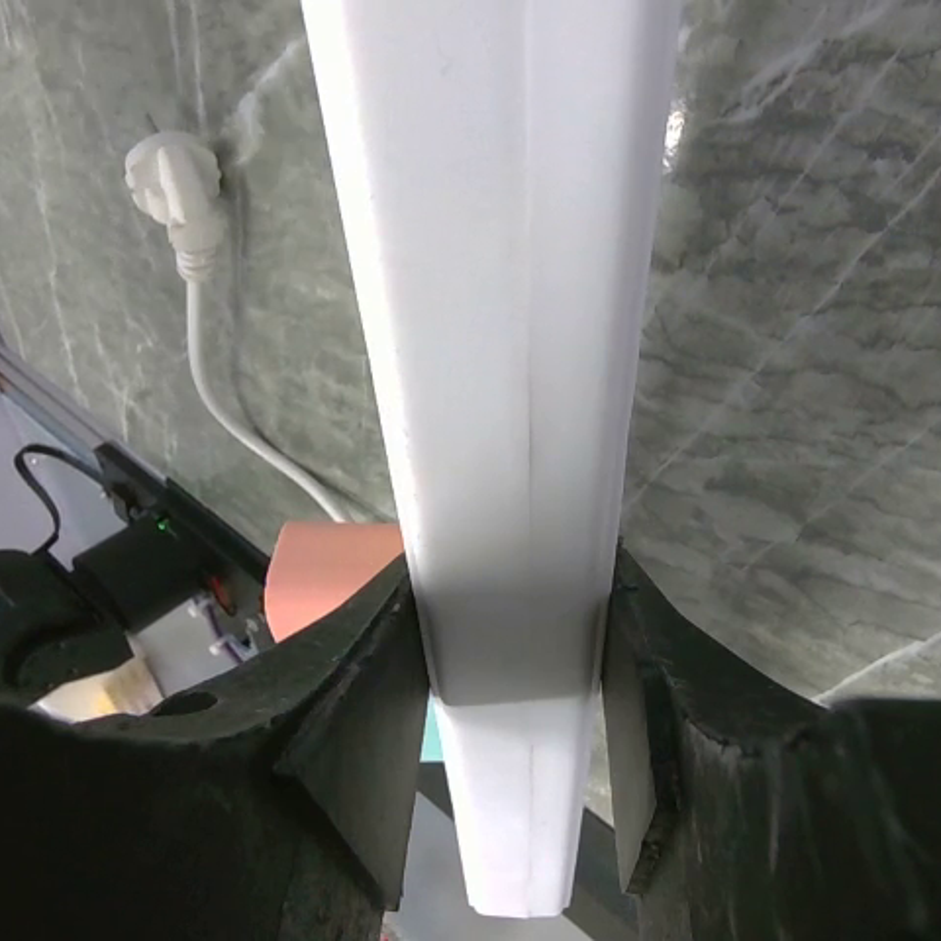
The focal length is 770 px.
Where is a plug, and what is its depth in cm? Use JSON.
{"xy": [169, 167], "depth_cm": 26.6}
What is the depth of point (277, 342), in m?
0.317
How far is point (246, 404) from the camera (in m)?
0.369
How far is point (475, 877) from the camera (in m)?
0.199
